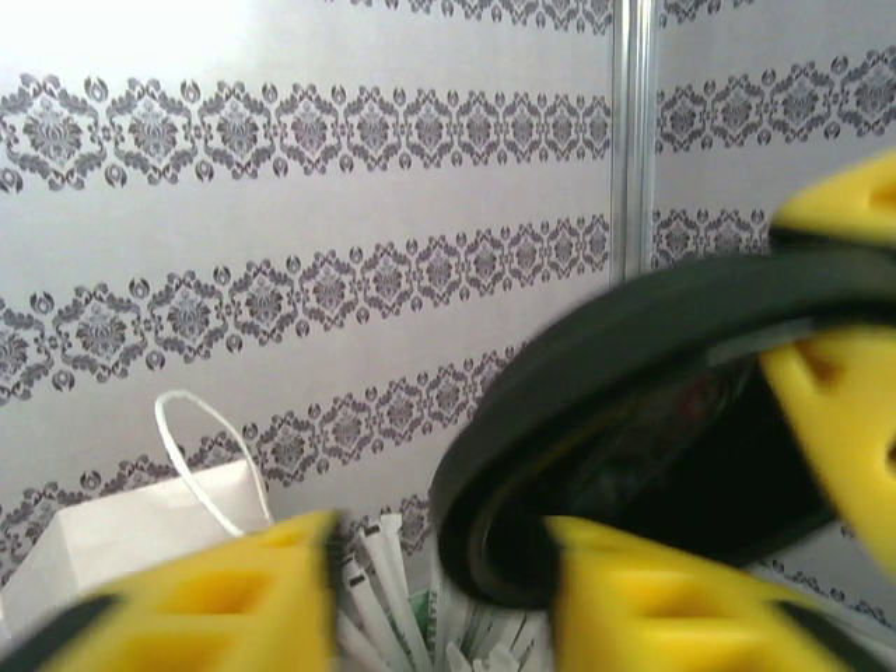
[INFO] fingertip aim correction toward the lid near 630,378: 0.023 meters right / 0.038 meters up
